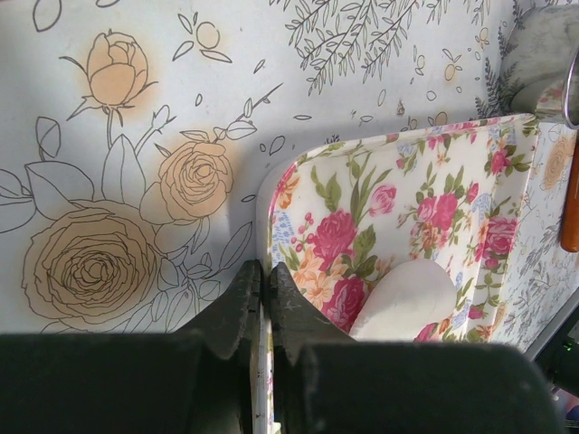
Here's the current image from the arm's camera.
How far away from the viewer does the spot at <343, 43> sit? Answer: Approximately 5.9 in.
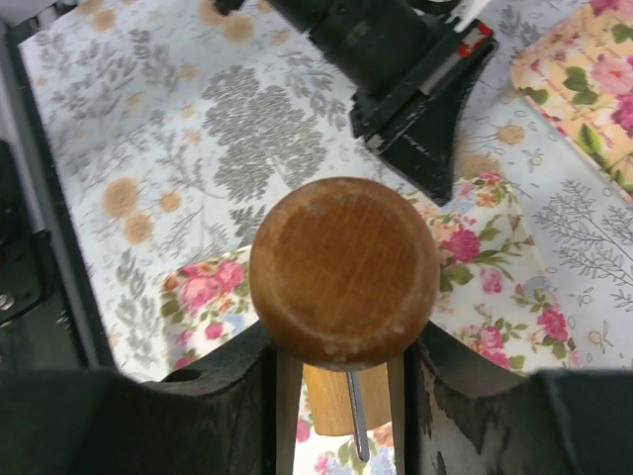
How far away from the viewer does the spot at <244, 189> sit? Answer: Approximately 15.3 in.
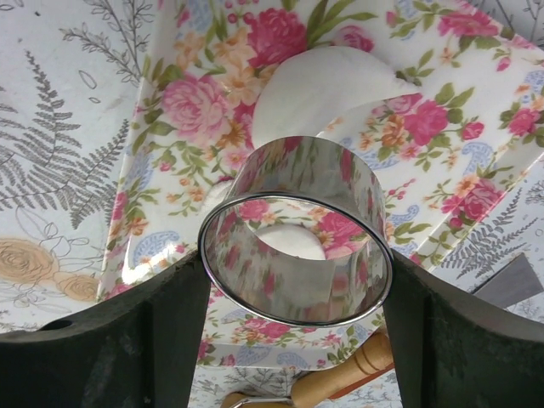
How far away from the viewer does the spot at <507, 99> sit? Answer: Approximately 7.5 in.
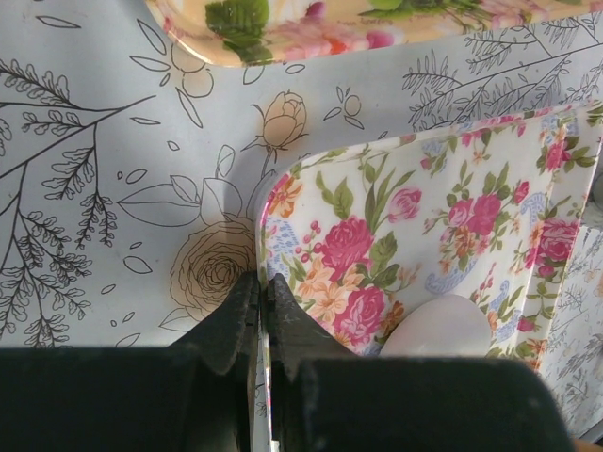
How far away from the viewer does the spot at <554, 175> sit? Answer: Approximately 9.7 in.
